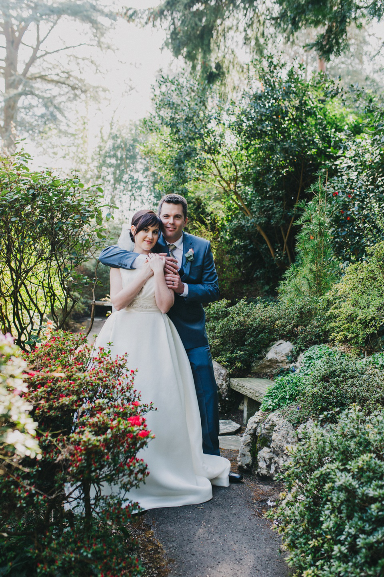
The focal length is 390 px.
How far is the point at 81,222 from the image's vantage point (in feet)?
12.9

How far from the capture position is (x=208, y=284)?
11.1 ft

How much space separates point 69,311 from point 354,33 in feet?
60.1

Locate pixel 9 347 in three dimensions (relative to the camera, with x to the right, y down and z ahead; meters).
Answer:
(-0.71, 0.23, 1.51)

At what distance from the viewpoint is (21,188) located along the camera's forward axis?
11.6 feet

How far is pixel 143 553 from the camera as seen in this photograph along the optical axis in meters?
2.17

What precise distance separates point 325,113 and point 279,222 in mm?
2526

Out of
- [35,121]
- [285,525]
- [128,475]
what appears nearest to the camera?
[128,475]

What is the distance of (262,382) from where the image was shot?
4617 mm

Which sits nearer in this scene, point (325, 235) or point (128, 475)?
point (128, 475)

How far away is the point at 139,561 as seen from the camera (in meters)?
1.98

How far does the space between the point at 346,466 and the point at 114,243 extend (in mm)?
14511

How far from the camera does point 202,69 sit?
29.2ft

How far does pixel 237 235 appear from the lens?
395 inches

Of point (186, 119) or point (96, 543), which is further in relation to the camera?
point (186, 119)

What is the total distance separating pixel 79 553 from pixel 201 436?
1498 mm

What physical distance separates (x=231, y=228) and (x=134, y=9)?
516 centimetres

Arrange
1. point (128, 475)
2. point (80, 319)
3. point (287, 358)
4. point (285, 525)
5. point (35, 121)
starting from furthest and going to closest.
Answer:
point (35, 121), point (80, 319), point (287, 358), point (285, 525), point (128, 475)

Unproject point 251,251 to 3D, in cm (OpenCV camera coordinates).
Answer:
(151, -96, 997)

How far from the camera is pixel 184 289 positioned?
10.3ft

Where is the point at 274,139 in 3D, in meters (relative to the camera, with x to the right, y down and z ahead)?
(1.75, -3.17, 8.32)

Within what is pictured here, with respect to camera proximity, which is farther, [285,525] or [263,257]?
[263,257]

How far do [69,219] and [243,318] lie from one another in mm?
2843
